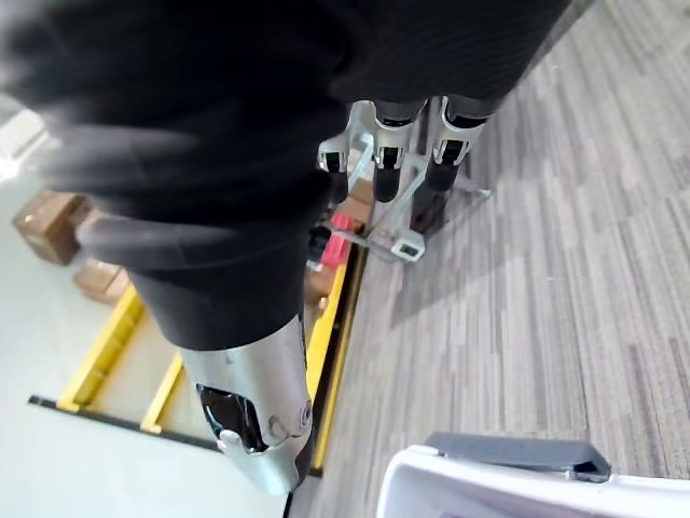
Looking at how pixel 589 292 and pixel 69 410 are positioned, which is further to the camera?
pixel 69 410

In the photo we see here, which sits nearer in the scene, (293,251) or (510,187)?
(293,251)

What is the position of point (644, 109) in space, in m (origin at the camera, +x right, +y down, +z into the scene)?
(0.784, -0.408, 0.830)

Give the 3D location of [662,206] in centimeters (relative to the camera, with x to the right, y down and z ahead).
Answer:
(70.7, -13.6, 70.8)

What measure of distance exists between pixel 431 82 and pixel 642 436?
0.833 m

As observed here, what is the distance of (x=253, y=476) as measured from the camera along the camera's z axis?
12.0 cm

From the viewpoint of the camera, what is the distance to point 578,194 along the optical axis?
0.934m

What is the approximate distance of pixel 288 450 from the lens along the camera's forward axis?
115 mm

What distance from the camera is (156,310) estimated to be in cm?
7.0

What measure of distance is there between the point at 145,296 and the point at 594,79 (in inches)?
55.66

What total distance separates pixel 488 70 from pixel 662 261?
88.2 centimetres

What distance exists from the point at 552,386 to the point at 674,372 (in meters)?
0.252

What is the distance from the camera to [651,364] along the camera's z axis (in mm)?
623

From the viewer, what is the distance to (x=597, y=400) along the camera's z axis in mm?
692

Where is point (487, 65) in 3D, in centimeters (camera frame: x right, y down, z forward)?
(2.8, -3.7, 6.0)

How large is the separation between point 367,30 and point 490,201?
4.716 feet

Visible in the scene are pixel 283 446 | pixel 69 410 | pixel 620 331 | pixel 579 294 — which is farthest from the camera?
pixel 69 410

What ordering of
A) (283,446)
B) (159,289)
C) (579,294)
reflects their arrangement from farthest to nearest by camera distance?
(579,294) → (283,446) → (159,289)

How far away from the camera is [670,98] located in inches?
30.39

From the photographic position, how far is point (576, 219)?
90.8 centimetres

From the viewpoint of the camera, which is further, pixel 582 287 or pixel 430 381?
pixel 430 381

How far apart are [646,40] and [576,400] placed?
0.995 metres

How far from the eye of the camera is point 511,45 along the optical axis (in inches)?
2.26
